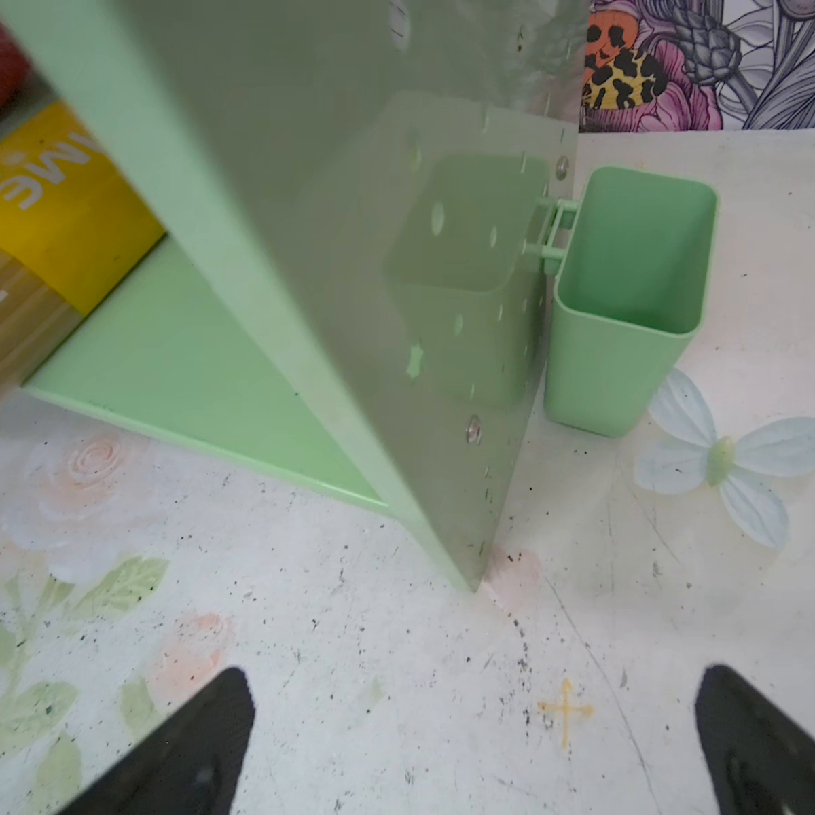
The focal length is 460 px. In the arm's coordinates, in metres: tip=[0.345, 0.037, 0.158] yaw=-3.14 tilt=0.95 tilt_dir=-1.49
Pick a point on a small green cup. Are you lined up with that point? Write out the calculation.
Small green cup: pixel (634, 269)
Going straight down, the gripper lands at: (501, 686)
Error right in the picture ~ 0.085 m
Error up in the picture ~ 0.198 m
Picture right, in the arm's axes = (cos(yaw), sin(yaw)) = (cos(-3.14), sin(-3.14)) = (-1.000, -0.002)
Picture up, in the arm's axes = (-sin(yaw), cos(yaw)) = (0.002, -1.000)
Move = error right * picture right + error up * picture up = 0.085 * (-1.000, -0.002) + 0.198 * (0.002, -1.000) = (-0.085, -0.198) m
Target = tip + move = (0.345, 0.037) + (-0.085, -0.198) = (0.260, -0.161) m
Distance to move = sqrt((-0.085)**2 + (-0.198)**2) = 0.215 m
Lined up (within 0.02 m)? 0.215 >= 0.02, so no
